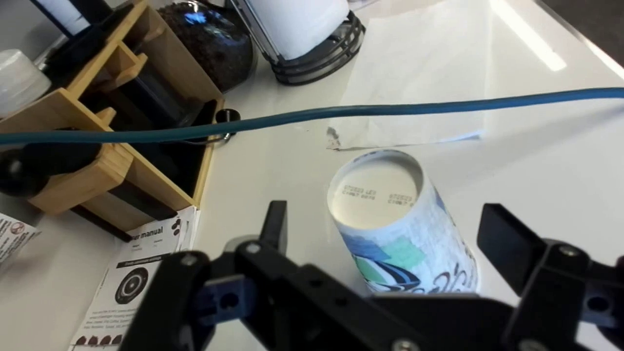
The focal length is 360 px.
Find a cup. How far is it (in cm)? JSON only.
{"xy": [406, 245], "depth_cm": 20.0}
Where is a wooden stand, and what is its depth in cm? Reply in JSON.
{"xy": [91, 189], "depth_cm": 36.4}
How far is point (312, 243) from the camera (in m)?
0.349
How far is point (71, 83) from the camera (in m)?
0.364
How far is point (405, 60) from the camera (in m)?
0.478
